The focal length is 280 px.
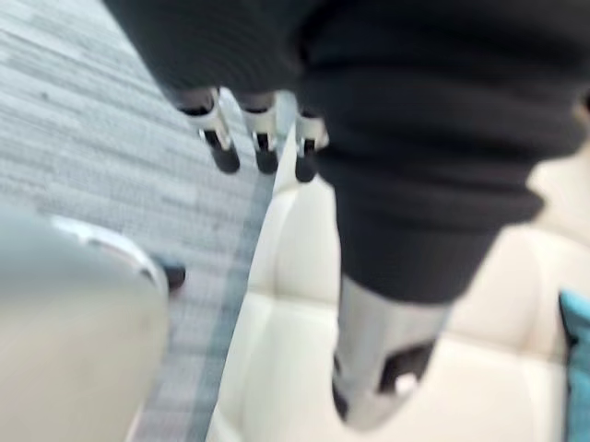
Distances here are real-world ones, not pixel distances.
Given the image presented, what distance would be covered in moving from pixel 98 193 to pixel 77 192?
30mm

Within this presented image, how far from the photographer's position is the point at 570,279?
1.460 feet

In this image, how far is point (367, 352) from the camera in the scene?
0.232 feet

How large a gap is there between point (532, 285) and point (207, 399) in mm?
581

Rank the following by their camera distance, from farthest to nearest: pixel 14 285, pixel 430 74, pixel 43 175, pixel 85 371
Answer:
pixel 43 175 → pixel 85 371 → pixel 14 285 → pixel 430 74

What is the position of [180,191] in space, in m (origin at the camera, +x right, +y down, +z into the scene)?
(-0.257, -0.079, 0.587)

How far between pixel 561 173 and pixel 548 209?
0.331ft

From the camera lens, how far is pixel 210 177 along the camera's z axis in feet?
2.039

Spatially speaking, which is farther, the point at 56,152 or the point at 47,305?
the point at 56,152

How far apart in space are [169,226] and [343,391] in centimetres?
55.7

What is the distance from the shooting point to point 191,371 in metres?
0.533

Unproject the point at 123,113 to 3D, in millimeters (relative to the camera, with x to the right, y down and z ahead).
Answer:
(-364, -235, 569)

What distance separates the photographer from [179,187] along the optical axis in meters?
0.588

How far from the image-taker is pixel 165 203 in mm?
569

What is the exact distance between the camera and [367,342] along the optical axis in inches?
2.71

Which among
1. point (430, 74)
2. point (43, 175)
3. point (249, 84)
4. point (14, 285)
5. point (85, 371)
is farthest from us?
point (43, 175)

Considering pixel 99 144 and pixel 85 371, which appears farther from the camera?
pixel 99 144

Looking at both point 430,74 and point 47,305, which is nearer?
point 430,74

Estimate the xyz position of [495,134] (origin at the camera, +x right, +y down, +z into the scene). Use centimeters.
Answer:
(3.1, -1.5, 4.5)

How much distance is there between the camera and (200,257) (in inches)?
22.79

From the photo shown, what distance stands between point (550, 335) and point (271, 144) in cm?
48.0

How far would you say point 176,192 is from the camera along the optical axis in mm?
583

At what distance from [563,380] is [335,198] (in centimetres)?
53.5
